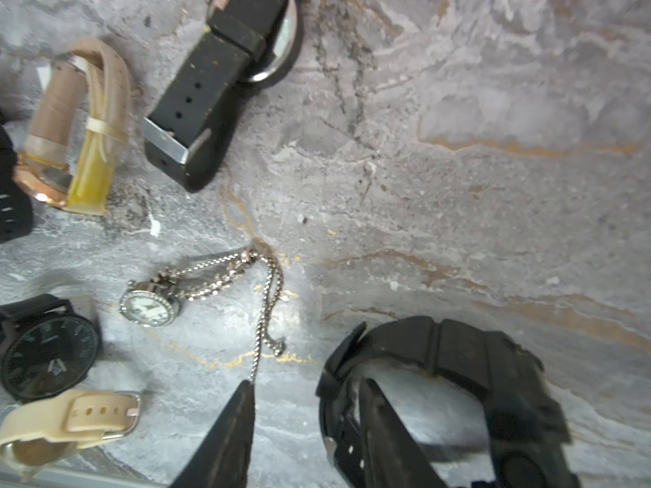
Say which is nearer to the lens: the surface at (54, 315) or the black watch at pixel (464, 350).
the black watch at pixel (464, 350)
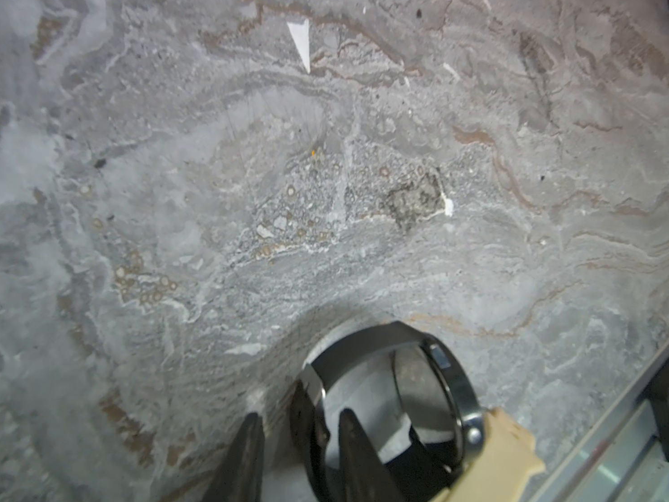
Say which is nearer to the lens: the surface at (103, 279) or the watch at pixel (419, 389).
the surface at (103, 279)
